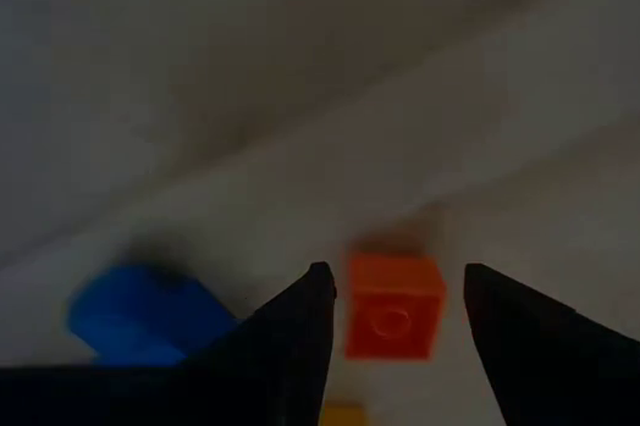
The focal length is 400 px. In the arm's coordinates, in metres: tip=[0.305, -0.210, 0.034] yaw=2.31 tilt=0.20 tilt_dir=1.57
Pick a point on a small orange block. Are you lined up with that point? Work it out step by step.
Small orange block: at (392, 306)
Spot straight below the gripper: (380, 217)
Gap right in the image: about -0.001 m
Gap up in the image: about -0.018 m
Image right, in the arm's axes = (cos(yaw), sin(yaw)) = (cos(2.31), sin(2.31)) = (-0.674, 0.739)
Image up, in the arm's axes = (-sin(yaw), cos(yaw)) = (-0.739, -0.674)
Move = gap right * image right + gap up * image up = -0.001 * (-0.674, 0.739) + (-0.018) * (-0.739, -0.674) = (0.014, 0.011) m
Target = tip + move = (0.305, -0.210) + (0.014, 0.011) = (0.319, -0.199) m
Length of the move = sqrt(0.014^2 + 0.011^2) = 0.018 m
Lined up (within 0.02 m)? 0.018 < 0.02, so yes
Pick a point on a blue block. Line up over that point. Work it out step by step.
Blue block: at (144, 314)
Spot straight below the gripper: (380, 217)
Gap right in the image: about -0.078 m
Gap up in the image: about -0.017 m
Image right, in the arm's axes = (cos(yaw), sin(yaw)) = (cos(2.31), sin(2.31)) = (-0.674, 0.739)
Image up, in the arm's axes = (-sin(yaw), cos(yaw)) = (-0.739, -0.674)
Move = gap right * image right + gap up * image up = -0.078 * (-0.674, 0.739) + (-0.017) * (-0.739, -0.674) = (0.065, -0.046) m
Target = tip + move = (0.305, -0.210) + (0.065, -0.046) = (0.370, -0.256) m
Length of the move = sqrt(0.065^2 + (-0.046)^2) = 0.080 m
Already lined up (within 0.02 m)? 0.080 >= 0.02, so no
